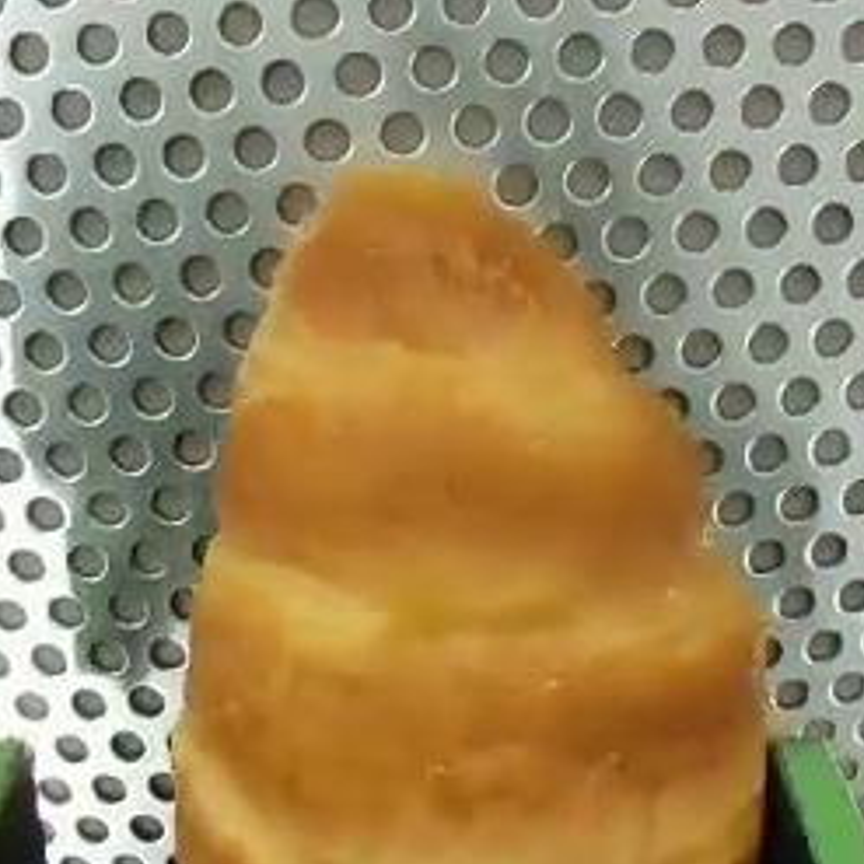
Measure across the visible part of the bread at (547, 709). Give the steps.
Actual size ≈ 5.9 cm
Endpoints: (190, 652), (767, 745)
Size in the image = √((767 − 190)² + (745 − 652)²) = 584 px
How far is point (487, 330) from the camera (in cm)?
11.5
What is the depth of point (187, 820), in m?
0.127
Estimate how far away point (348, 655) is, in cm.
11.4
